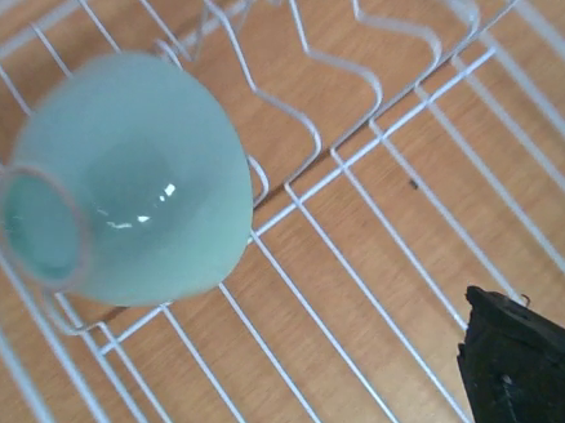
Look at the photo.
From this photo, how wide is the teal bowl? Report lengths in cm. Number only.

10.1

